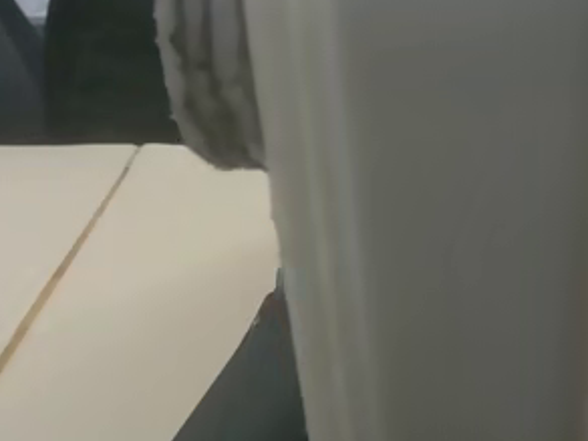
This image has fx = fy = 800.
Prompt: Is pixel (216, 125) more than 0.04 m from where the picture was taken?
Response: yes

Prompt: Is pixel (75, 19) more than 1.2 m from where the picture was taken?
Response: no

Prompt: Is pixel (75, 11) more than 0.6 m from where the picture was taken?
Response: yes

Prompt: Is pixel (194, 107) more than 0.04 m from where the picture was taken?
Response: yes

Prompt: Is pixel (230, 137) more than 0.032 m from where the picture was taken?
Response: yes

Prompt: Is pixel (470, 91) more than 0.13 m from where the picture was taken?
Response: no

